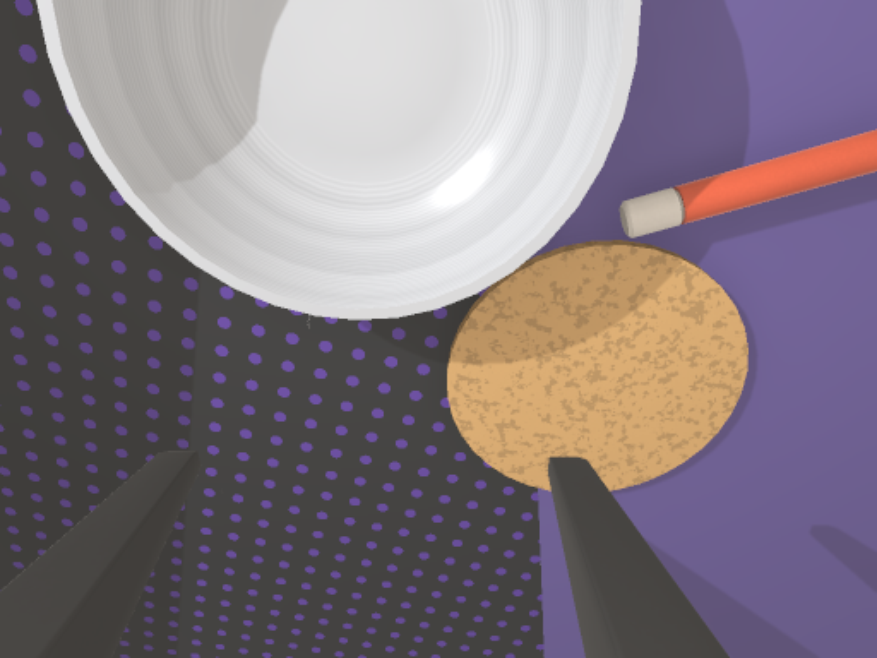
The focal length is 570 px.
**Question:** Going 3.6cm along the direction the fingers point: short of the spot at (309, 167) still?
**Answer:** Yes.

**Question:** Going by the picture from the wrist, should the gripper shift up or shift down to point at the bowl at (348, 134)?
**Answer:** up

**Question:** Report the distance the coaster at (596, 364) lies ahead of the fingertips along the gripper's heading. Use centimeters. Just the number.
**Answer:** 7.2

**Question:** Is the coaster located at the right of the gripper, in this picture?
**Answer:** Yes.

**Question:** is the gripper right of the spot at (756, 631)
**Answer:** No.

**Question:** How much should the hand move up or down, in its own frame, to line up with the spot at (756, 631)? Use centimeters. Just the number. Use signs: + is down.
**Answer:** +15.6

